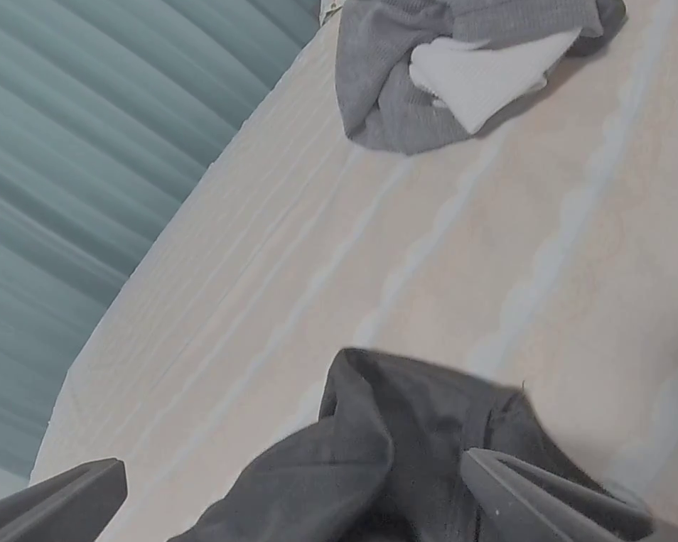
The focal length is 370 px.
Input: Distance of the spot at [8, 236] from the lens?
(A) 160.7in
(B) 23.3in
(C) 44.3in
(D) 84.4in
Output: (C)
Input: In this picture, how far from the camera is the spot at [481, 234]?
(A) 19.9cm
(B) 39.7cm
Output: (A)
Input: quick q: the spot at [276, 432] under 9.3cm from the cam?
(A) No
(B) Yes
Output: (A)
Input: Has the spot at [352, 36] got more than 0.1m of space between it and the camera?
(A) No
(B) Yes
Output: (B)
